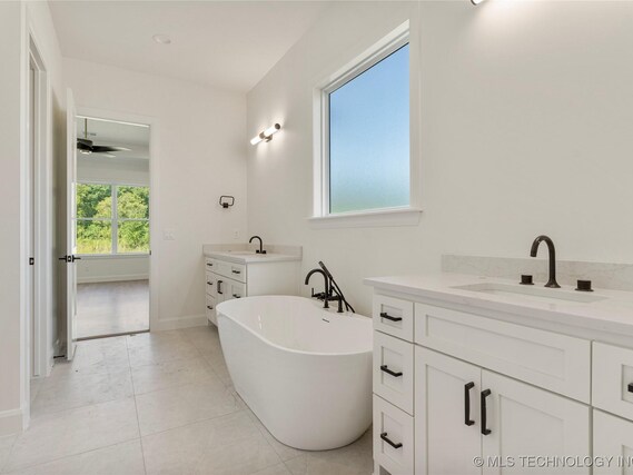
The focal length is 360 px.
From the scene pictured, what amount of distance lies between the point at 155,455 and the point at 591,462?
5.69ft

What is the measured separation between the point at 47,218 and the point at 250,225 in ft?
6.70

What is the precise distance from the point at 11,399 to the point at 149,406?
26.9 inches

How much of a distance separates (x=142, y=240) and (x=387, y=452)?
831cm

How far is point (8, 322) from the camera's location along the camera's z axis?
1.91m

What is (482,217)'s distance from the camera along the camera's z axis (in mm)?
1646

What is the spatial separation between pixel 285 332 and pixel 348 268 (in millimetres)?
721

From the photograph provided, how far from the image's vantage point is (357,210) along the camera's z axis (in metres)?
2.63

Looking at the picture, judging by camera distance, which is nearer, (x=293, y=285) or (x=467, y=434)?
(x=467, y=434)

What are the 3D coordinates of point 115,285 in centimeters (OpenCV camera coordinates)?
(-427, 101, 763)

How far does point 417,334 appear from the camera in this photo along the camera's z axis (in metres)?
1.28

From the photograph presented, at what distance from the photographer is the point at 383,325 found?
1445 mm

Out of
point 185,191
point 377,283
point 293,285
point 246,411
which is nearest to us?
point 377,283

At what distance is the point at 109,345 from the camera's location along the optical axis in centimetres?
344

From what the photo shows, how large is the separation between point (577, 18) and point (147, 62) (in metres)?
3.70

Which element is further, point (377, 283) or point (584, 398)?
point (377, 283)

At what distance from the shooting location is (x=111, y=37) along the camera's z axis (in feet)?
10.4

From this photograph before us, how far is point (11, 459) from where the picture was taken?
168cm

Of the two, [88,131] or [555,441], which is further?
[88,131]

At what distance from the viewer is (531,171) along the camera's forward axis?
4.75 feet

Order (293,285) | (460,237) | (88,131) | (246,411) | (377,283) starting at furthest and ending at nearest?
(88,131) → (293,285) → (246,411) → (460,237) → (377,283)

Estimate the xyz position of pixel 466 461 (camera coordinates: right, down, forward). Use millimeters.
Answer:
(466, 694, 1105)

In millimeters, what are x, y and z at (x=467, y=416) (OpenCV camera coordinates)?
(457, 540, 1074)
